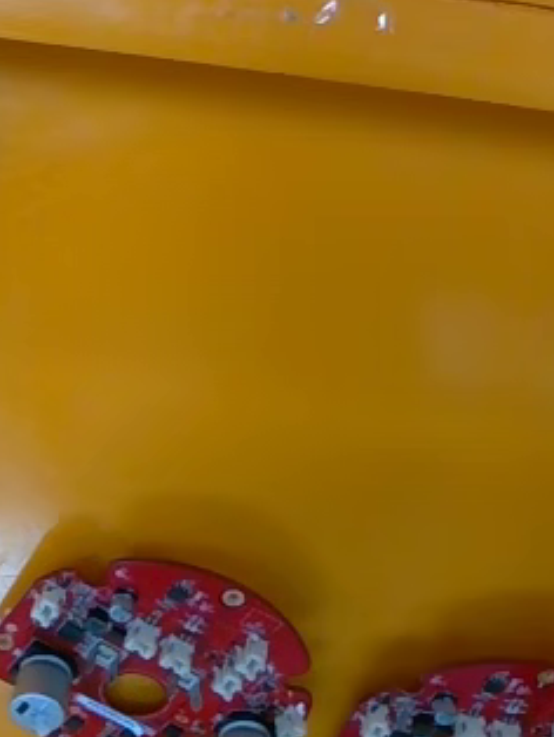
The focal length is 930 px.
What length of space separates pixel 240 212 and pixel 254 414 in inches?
2.17

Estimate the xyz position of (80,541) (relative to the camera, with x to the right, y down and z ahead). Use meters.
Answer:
(-0.056, 0.049, 0.258)

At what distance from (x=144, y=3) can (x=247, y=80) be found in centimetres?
7.1

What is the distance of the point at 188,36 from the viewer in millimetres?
145

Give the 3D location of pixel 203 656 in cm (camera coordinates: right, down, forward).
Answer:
(-2.1, 8.1, 26.0)

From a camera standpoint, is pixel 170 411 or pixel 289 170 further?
pixel 170 411

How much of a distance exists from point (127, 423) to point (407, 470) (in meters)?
0.077

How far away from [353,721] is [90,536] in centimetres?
9.8

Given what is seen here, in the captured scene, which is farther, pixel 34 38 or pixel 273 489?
pixel 273 489

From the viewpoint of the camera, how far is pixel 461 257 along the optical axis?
0.235 m

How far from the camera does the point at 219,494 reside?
0.256 metres

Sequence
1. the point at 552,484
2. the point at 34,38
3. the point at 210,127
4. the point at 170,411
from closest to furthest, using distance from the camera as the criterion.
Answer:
the point at 34,38 < the point at 210,127 < the point at 170,411 < the point at 552,484

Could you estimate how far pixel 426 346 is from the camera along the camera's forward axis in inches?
9.62

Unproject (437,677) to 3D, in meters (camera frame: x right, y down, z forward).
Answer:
(0.045, 0.088, 0.272)

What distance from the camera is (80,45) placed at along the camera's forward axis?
5.67 inches

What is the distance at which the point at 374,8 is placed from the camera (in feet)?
0.481

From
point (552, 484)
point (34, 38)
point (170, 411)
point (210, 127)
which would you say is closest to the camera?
point (34, 38)

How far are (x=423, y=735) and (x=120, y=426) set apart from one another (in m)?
0.131

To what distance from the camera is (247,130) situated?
21.6 centimetres

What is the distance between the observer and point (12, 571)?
0.260m

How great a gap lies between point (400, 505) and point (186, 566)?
2.43 inches

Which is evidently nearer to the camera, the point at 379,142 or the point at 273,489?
the point at 379,142

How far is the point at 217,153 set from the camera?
0.217 meters
